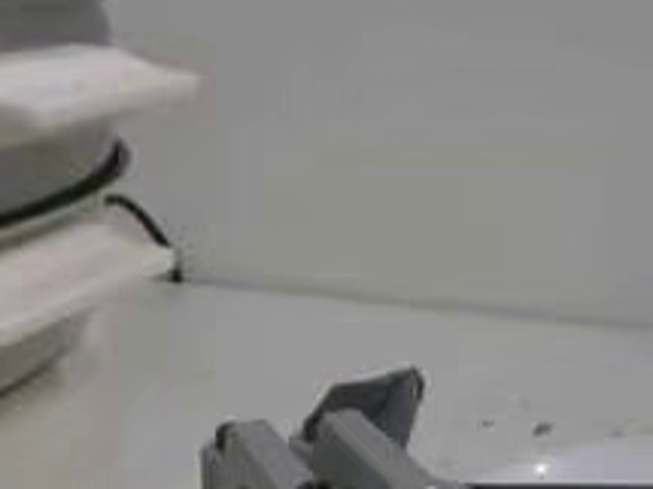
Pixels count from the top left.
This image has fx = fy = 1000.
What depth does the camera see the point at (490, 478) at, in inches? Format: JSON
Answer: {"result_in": 18.1}
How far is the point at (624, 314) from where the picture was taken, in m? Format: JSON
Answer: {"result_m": 0.617}
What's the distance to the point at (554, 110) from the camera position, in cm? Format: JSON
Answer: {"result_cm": 59.8}
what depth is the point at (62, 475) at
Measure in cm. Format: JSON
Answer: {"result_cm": 39.1}
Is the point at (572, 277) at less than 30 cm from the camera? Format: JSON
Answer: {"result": false}
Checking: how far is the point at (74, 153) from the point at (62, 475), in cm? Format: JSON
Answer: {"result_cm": 11.6}
